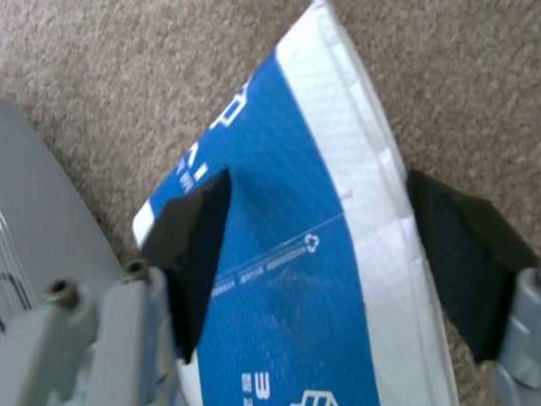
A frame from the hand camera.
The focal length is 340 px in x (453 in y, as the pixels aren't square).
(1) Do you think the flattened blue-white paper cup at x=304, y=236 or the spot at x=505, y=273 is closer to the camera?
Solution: spot at x=505, y=273
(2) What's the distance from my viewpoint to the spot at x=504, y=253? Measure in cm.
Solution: 7.7
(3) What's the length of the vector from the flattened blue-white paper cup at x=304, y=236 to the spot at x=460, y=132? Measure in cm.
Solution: 6.4
